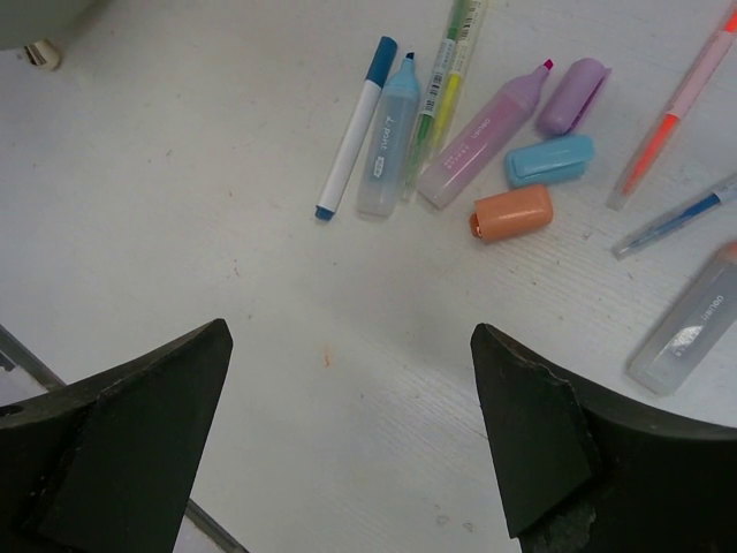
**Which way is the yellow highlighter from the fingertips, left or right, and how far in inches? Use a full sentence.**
The off-center distance of the yellow highlighter from the gripper centerline is 2.4 in to the right.

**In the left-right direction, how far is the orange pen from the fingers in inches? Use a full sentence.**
The lateral offset of the orange pen from the gripper fingertips is 7.4 in to the right.

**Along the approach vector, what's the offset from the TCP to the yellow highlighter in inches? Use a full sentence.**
Looking down the gripper's axis, the fingertips are behind the yellow highlighter by 7.4 in.

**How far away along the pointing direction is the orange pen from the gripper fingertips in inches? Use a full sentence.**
Ignoring sideways offset, the orange pen is ahead of the fingertips along the approach axis by 6.3 in.

